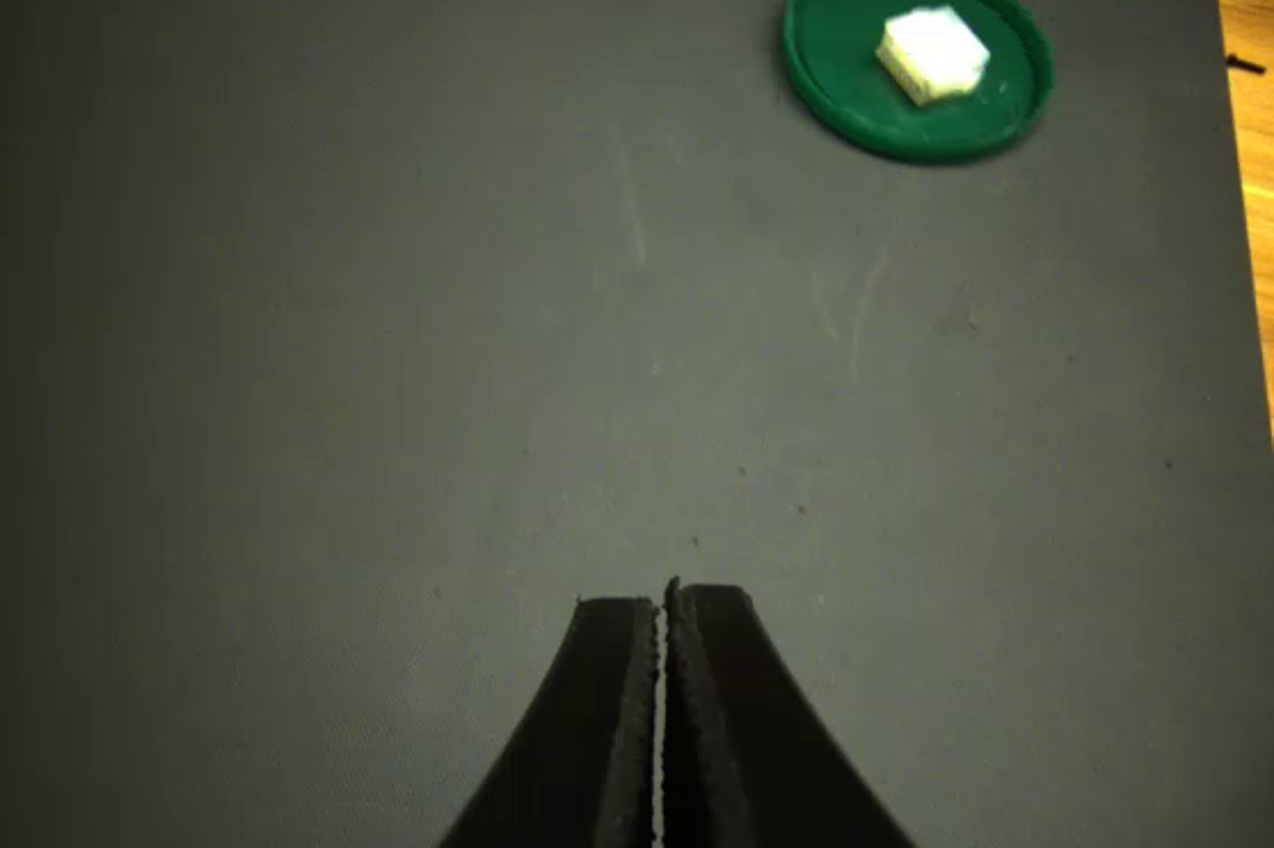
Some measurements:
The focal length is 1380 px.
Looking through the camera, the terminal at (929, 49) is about 426 mm away.
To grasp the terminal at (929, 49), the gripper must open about 29 mm.
